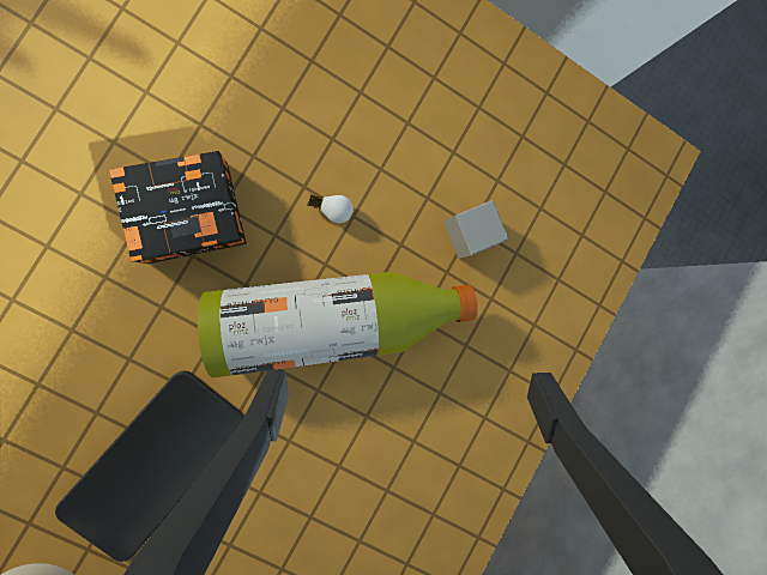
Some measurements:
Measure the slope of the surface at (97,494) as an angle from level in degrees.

0

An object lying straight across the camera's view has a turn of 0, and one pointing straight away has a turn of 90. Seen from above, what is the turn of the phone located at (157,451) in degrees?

49

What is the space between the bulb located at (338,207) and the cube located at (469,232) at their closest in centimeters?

8.3

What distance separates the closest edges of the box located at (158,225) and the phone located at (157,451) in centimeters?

9.1

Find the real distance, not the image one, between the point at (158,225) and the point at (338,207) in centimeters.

13.6

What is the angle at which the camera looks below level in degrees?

81

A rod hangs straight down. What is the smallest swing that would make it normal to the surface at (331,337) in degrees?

18

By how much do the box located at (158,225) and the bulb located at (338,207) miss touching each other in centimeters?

5.6

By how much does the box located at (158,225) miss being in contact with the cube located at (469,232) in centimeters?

17.3

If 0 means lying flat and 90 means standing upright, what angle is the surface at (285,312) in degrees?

21

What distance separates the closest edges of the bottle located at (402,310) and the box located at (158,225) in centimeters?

3.4

